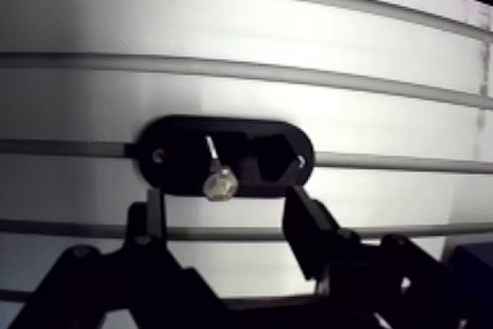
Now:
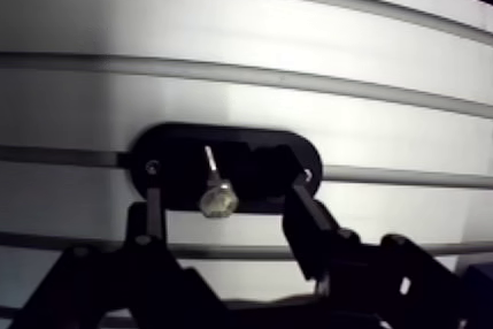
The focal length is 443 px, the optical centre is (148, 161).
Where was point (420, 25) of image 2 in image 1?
[405, 21]
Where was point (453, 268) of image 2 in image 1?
[441, 250]
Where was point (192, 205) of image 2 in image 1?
[196, 189]
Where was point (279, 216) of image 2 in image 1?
[278, 202]
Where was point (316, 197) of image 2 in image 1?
[310, 183]
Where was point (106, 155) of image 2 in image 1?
[114, 146]
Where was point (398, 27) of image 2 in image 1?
[384, 22]
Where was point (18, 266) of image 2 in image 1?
[34, 252]
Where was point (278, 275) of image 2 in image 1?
[278, 256]
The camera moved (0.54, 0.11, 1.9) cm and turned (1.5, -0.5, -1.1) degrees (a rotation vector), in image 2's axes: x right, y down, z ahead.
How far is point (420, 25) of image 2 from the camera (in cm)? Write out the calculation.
Match in image 1: (405, 21)
Lens distortion: too large to triangulate
Estimated depth ≈ 22.1 cm
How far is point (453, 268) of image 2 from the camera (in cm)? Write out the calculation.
Match in image 1: (441, 250)
Lens distortion: too large to triangulate
Estimated depth ≈ 25.8 cm
